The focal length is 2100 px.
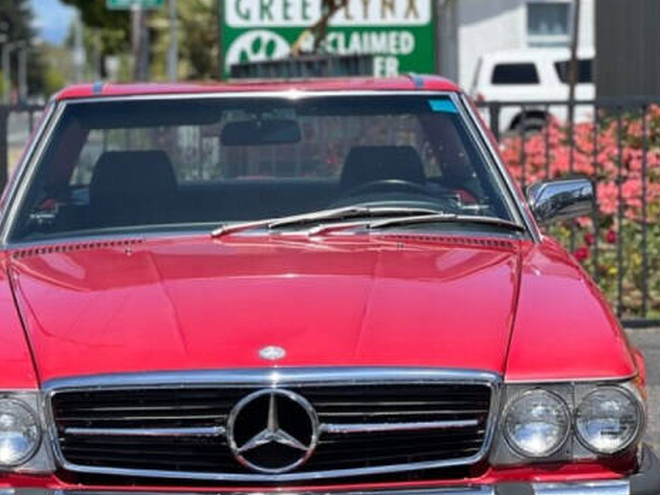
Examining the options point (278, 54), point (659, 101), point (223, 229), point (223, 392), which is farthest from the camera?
point (278, 54)

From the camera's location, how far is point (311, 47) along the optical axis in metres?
15.2

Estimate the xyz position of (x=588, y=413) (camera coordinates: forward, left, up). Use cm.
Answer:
(491, -60, -38)

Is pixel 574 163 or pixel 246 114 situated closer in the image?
pixel 246 114

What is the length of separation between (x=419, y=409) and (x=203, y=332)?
0.54 m

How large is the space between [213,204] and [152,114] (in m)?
0.52

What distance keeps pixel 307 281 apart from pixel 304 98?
1.53 meters

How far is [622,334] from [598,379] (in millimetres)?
347

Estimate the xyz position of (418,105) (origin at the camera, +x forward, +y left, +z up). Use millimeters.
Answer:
(6642, -274, 443)

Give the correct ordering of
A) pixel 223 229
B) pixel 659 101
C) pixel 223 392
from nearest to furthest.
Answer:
pixel 223 392 < pixel 223 229 < pixel 659 101

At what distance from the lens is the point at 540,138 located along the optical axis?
46.3 feet

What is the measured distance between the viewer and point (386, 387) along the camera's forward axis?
479 centimetres

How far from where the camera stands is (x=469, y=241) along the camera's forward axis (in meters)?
5.88

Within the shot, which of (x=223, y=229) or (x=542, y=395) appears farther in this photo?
(x=223, y=229)

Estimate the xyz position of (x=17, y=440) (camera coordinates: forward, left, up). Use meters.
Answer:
(4.82, 0.72, -0.45)

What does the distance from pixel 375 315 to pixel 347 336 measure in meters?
0.16

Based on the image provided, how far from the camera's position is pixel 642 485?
4.88 m

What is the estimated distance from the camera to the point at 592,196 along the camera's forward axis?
21.8 feet

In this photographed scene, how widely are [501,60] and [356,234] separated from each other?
99.1 ft

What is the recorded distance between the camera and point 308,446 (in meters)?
4.77

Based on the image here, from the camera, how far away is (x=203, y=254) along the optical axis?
18.7ft

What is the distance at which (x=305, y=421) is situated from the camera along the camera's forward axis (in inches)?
188

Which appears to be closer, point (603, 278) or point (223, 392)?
point (223, 392)
